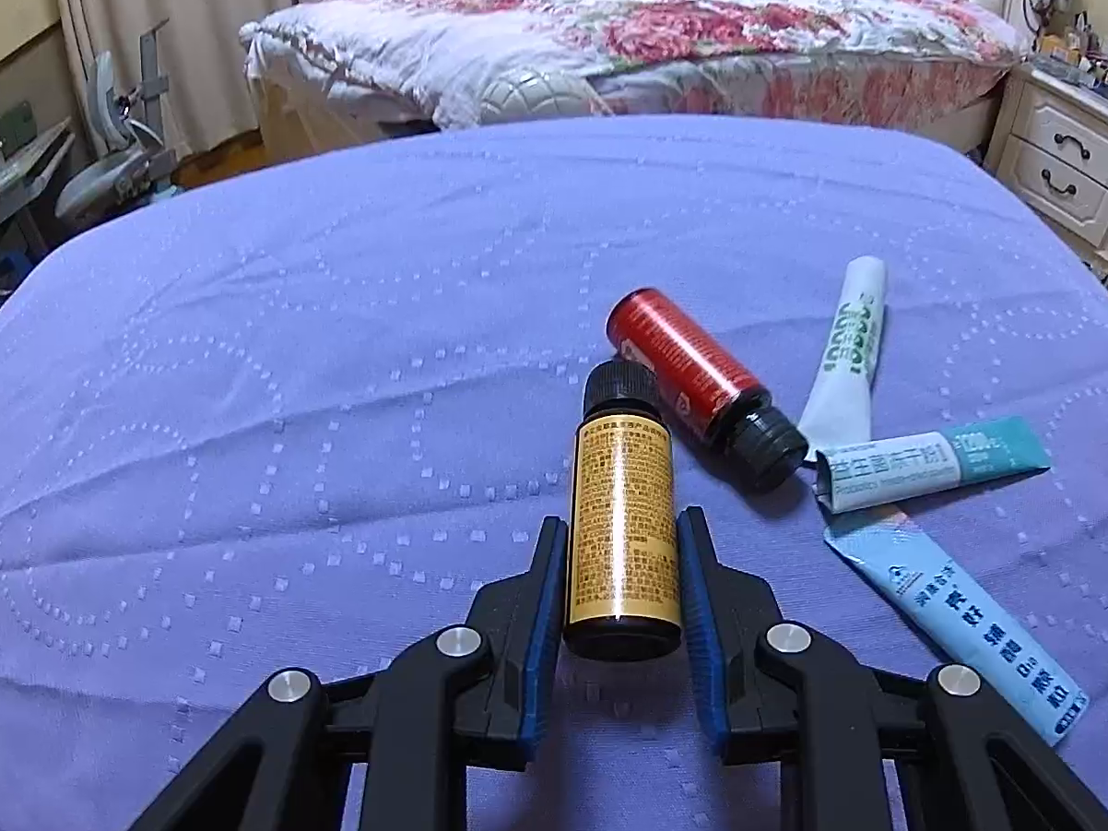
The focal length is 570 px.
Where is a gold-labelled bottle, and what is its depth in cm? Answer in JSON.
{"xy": [620, 530], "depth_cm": 10.7}
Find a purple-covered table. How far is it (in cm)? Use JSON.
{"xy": [245, 420], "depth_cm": 16.6}
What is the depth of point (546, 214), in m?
0.250
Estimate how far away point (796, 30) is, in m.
0.640
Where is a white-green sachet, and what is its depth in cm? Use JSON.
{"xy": [844, 346], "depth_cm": 17.6}
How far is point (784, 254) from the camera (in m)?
0.229
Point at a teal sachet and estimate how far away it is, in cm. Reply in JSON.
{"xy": [937, 461], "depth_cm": 14.4}
